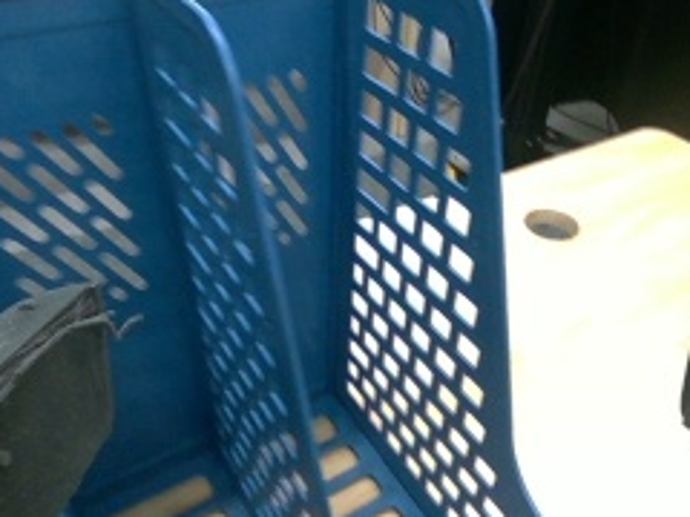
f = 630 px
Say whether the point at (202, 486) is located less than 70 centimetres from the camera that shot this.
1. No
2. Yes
2
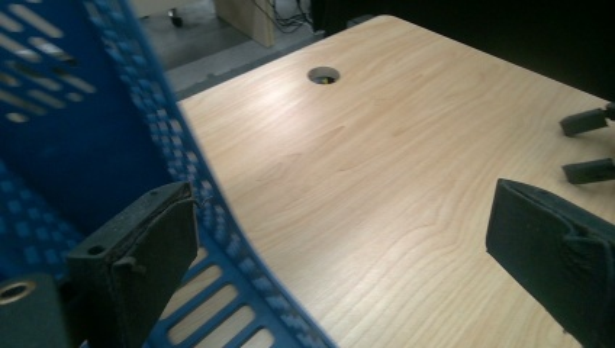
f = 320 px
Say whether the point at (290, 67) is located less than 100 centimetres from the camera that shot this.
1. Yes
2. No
1
